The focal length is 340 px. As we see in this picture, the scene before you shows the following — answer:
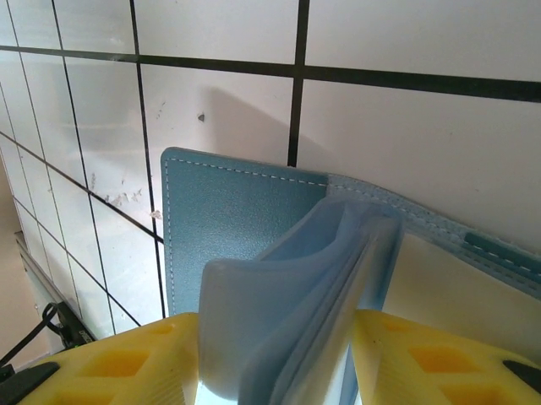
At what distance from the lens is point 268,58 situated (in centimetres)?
11.0

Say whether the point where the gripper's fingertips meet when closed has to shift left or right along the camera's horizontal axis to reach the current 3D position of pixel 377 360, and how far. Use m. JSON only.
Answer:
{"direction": "right", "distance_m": 0.022}

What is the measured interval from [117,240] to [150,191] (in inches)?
3.11

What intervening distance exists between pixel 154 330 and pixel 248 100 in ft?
0.27

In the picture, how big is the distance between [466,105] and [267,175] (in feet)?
0.20

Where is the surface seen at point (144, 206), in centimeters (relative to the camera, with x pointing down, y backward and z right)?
(0.0, -20.2, -7.6)

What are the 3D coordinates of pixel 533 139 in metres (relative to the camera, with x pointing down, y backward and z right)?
(-0.014, -0.070, 0.056)

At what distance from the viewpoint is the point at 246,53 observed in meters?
0.12

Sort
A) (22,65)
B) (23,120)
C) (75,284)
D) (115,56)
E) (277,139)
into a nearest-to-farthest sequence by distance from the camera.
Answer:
(277,139) → (115,56) → (22,65) → (23,120) → (75,284)

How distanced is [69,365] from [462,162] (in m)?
0.10

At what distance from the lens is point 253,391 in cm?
7.1

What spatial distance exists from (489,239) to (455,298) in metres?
0.02

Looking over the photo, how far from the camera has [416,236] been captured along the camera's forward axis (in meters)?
0.09

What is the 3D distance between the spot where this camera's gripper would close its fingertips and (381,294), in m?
0.03

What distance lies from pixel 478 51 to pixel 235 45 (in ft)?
0.25

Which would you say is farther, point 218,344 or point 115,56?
point 115,56

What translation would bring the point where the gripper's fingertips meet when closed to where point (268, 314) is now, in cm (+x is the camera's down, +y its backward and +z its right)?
(-0.8, 1.1, -0.3)

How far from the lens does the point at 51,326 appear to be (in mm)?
467

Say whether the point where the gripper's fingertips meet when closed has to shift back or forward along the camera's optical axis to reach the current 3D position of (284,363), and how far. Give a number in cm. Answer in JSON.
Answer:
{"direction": "back", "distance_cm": 2.1}

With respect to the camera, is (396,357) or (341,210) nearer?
(396,357)

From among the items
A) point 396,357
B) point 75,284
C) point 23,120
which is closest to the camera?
point 396,357

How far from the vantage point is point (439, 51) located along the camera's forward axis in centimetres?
7.7

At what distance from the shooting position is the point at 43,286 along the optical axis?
1.700 feet

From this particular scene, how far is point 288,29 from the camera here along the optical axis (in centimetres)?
10.2

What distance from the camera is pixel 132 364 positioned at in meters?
0.07

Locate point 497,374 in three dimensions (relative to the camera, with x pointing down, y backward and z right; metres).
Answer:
(0.030, -0.058, 0.040)

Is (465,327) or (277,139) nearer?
(465,327)
